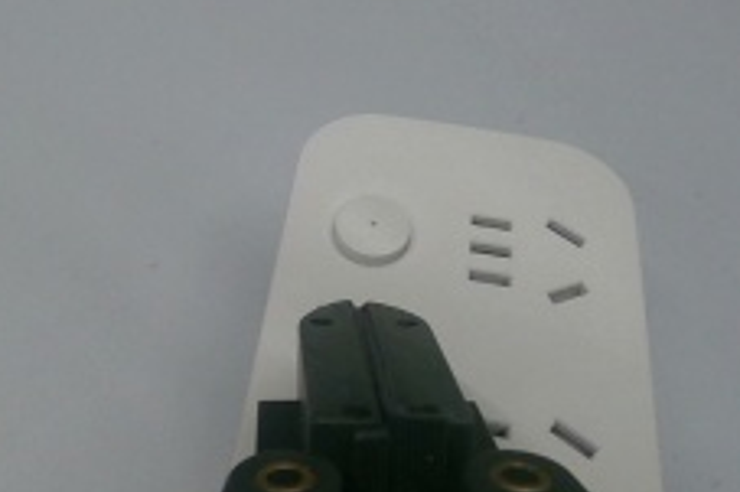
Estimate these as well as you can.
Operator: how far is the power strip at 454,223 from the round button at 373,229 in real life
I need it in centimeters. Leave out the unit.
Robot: 1.6
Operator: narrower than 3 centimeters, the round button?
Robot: yes
